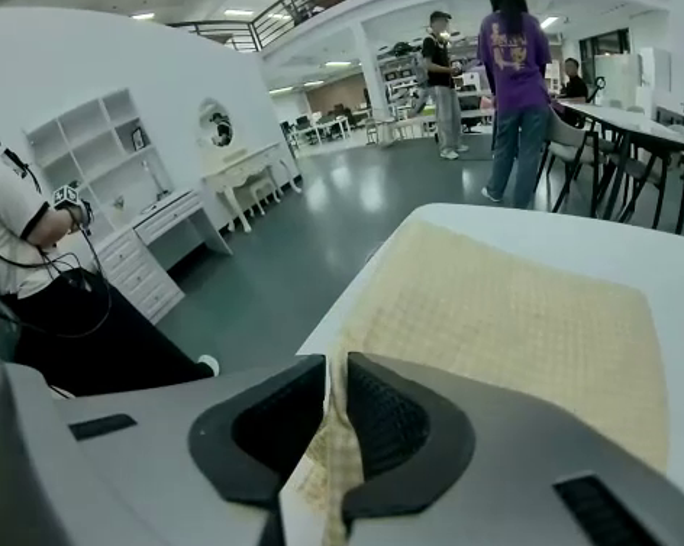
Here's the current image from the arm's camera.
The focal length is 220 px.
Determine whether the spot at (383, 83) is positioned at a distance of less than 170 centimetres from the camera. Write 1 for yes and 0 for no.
0
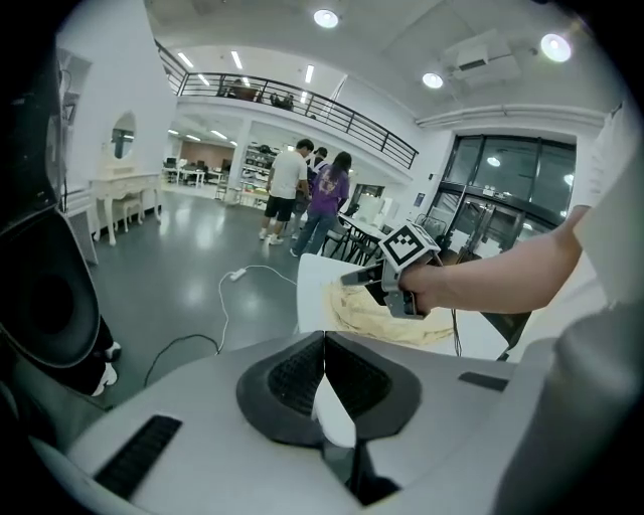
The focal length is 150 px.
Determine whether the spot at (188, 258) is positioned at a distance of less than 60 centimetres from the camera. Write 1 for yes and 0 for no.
0
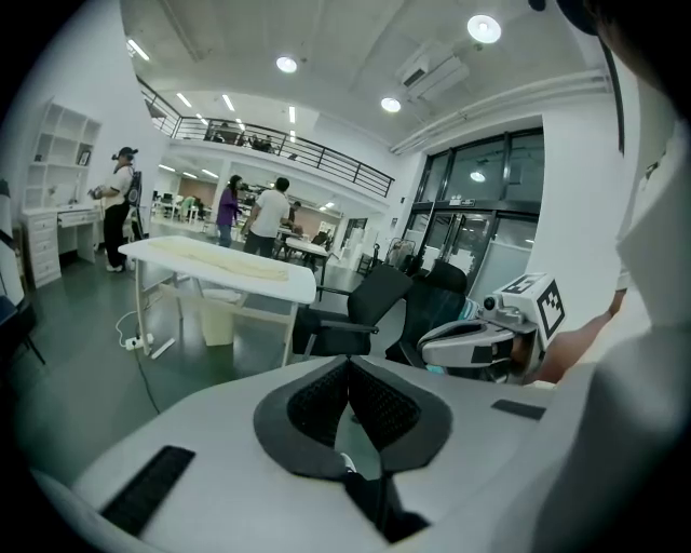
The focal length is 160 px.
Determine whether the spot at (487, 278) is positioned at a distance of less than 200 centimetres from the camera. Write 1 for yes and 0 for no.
0
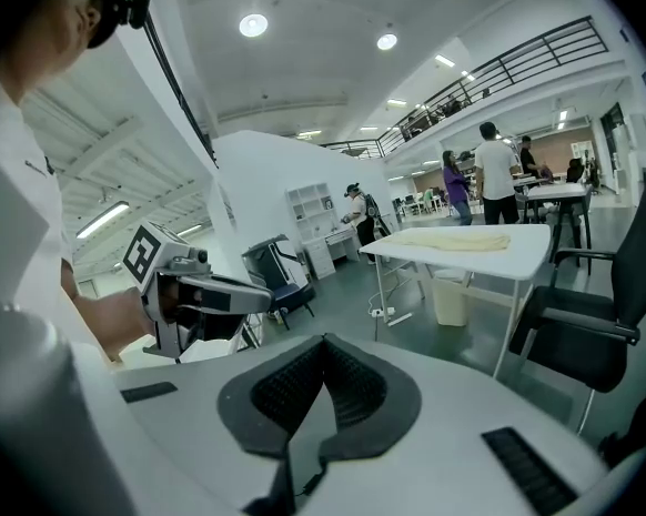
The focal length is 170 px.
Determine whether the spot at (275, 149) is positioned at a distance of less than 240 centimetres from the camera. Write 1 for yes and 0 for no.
0
